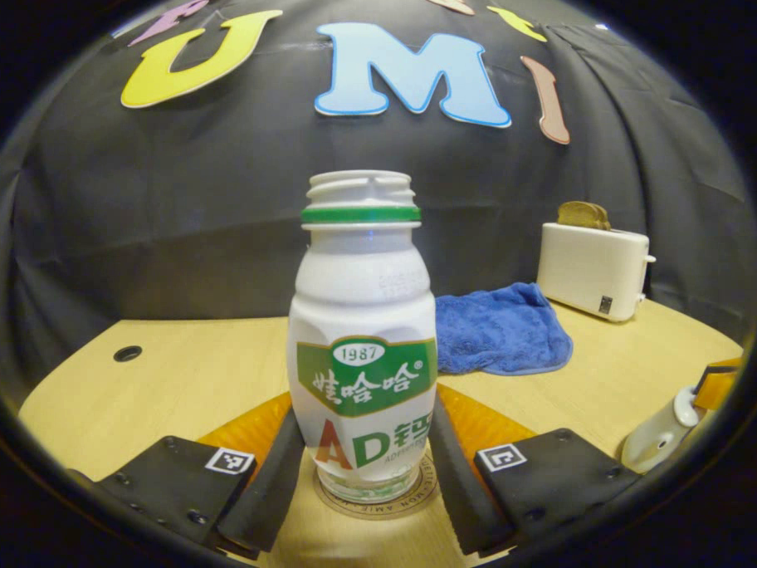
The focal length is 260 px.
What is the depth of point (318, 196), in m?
0.084
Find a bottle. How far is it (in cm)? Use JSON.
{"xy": [363, 335], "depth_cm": 7.4}
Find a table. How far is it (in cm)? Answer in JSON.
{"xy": [176, 378], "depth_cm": 25.0}
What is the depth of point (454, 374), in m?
0.268
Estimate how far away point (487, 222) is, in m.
0.465
